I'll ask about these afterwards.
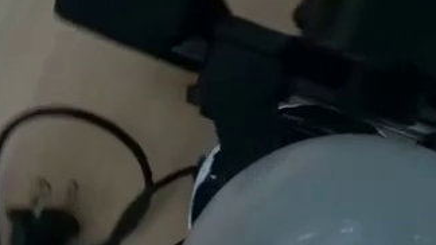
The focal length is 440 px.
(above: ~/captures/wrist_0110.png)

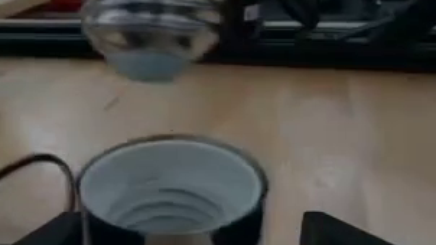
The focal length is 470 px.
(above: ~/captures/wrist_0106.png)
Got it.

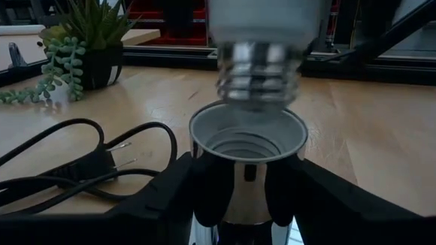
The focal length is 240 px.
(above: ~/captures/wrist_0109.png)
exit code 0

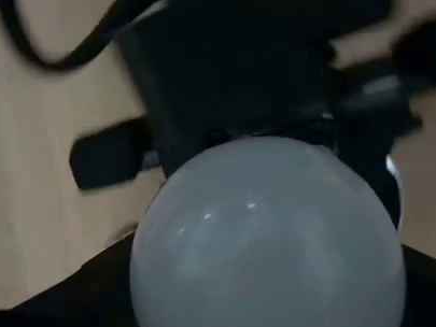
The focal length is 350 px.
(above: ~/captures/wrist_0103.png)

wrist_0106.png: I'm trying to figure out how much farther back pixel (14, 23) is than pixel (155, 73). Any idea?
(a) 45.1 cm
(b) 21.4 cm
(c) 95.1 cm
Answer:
a
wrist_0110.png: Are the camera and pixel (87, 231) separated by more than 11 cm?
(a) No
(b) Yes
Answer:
b
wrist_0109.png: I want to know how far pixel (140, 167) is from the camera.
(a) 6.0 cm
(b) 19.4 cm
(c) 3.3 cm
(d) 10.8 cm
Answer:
b
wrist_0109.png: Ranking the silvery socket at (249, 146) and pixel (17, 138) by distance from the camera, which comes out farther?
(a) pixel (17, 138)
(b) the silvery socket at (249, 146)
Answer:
a
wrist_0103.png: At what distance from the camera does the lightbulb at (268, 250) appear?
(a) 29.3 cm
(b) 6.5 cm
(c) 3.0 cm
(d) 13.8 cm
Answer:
b
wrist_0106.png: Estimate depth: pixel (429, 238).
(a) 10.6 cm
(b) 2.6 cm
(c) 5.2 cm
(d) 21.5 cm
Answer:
d
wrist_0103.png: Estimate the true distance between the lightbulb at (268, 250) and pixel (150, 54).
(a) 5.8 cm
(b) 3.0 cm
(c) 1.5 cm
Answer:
a
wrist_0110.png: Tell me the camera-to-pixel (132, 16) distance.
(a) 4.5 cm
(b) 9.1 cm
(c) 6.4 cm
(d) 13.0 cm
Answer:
d
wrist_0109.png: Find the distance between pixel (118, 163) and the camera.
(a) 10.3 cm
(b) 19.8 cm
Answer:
b
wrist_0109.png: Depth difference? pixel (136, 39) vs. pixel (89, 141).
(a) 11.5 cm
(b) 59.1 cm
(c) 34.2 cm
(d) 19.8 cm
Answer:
b
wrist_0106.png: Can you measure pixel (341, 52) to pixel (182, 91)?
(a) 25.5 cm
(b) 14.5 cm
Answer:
b
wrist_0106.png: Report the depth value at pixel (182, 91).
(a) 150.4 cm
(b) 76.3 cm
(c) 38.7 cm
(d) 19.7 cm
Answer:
c
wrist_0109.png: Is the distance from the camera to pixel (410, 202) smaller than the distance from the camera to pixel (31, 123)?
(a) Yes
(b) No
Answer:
a
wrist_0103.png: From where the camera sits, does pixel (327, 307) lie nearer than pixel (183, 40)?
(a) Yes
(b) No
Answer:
a
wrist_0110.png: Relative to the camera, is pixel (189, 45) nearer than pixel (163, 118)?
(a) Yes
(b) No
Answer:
a
